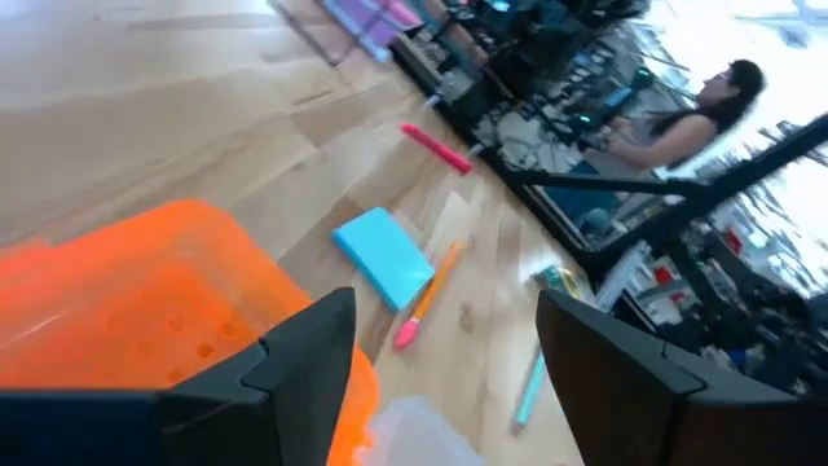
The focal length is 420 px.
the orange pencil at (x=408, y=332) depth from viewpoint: 30.2 cm
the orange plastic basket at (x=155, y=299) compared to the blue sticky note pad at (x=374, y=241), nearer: the orange plastic basket
